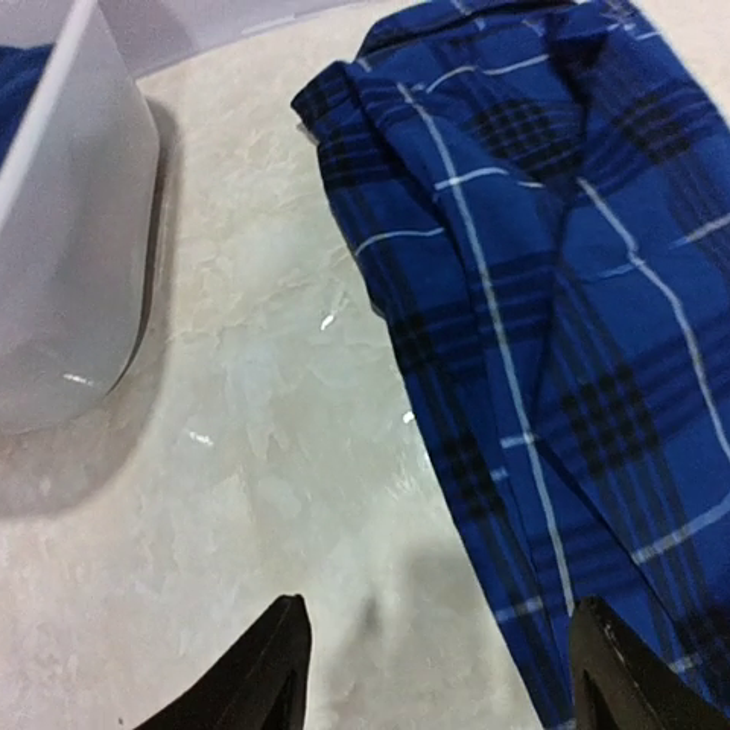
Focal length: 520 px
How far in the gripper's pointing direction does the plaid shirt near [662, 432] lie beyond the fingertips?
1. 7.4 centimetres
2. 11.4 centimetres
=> 2
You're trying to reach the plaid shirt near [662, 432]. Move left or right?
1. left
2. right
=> 2
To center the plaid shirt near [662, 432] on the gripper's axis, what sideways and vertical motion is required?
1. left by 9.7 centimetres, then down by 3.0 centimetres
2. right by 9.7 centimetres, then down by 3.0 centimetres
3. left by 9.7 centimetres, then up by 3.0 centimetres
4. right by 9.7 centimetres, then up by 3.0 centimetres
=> 2
